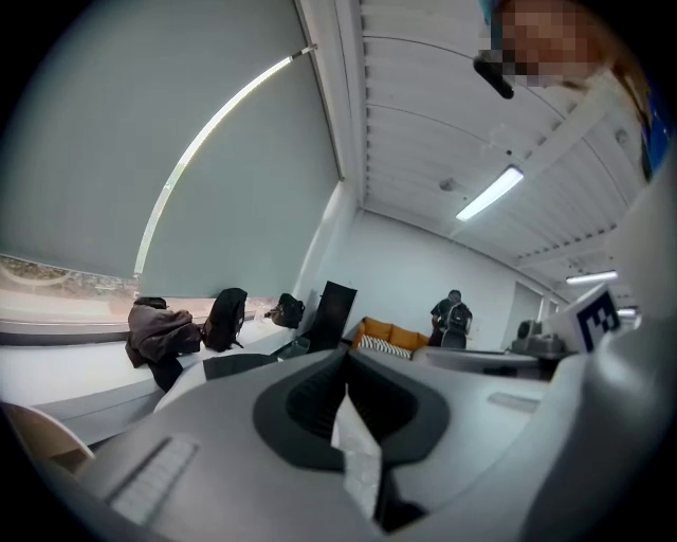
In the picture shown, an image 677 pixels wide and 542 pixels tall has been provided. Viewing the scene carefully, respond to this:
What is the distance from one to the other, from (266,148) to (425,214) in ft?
9.87

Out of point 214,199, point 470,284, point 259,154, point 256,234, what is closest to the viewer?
point 214,199

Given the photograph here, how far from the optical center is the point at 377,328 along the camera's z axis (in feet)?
8.96

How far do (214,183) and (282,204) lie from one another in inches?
26.09

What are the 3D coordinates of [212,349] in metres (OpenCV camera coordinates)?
(-0.820, 0.489, 0.758)

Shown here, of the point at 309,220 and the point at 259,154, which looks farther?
the point at 309,220

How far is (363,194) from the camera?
9.209ft

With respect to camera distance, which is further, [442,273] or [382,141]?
[442,273]

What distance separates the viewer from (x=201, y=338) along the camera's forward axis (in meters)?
0.74

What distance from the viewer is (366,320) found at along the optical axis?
2.87 m

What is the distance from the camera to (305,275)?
2136 mm

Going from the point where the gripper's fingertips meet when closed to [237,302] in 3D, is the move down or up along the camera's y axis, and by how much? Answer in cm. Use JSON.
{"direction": "down", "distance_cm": 14.0}

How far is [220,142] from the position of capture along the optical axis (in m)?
0.54

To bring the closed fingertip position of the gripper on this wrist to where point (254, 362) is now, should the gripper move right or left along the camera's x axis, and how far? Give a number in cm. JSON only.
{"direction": "left", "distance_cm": 54.0}

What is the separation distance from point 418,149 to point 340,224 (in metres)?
1.52

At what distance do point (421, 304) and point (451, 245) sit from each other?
144.7 cm

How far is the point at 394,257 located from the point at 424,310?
3.964ft

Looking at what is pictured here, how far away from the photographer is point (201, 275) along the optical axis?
73.8 cm

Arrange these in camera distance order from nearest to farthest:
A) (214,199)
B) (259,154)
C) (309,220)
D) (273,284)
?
1. (214,199)
2. (259,154)
3. (273,284)
4. (309,220)

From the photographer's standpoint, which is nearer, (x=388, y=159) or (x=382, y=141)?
(x=382, y=141)

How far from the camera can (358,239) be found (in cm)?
317.0

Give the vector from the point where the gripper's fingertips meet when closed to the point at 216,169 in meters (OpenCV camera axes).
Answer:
(-0.665, -0.572, 0.493)

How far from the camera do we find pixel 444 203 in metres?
2.36

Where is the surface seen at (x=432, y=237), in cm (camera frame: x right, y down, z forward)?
(184.3, -70.4, 308.3)

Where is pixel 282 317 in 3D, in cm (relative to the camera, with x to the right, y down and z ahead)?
(-68.5, 51.3, 166.9)

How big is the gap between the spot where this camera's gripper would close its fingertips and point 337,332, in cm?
196.2

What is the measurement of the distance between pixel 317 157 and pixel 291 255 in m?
1.10
